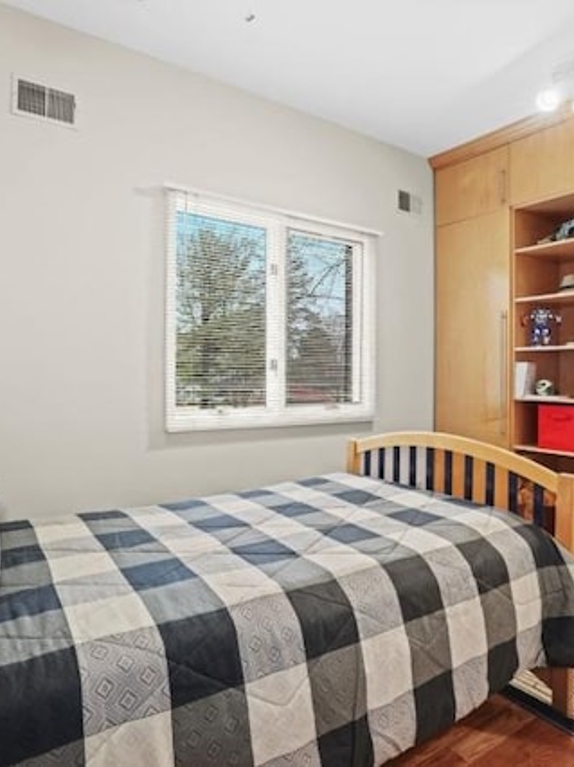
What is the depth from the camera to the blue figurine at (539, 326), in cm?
334.0
